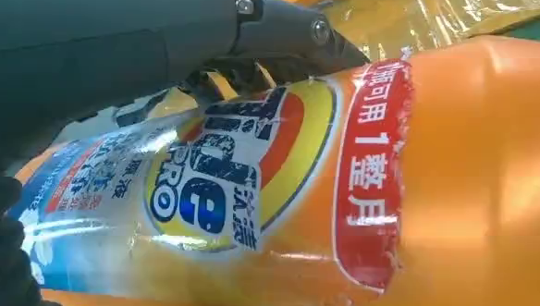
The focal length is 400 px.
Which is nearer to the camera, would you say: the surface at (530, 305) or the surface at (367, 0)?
In the depth comparison of the surface at (530, 305) and the surface at (367, 0), the closer one is the surface at (530, 305).
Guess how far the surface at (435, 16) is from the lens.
In camera coordinates, the surface at (435, 16) has a depth of 0.248 meters.
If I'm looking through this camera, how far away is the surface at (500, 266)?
The estimated depth of the surface at (500, 266) from the camera is 0.075 meters.
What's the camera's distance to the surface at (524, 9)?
The depth of the surface at (524, 9) is 0.204 meters.
